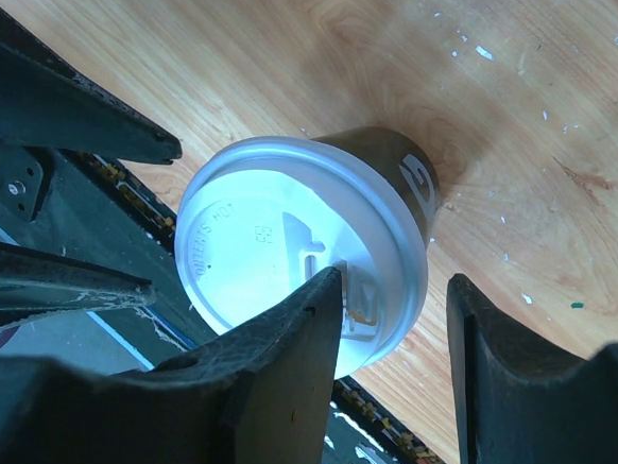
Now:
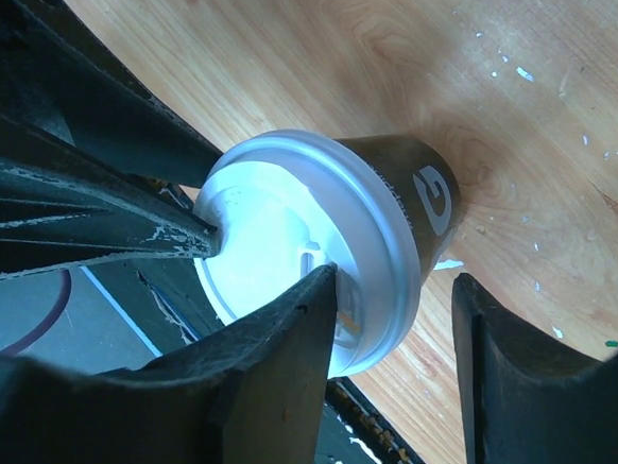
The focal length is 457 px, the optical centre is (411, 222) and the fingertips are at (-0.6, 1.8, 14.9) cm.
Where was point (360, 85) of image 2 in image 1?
[321, 69]
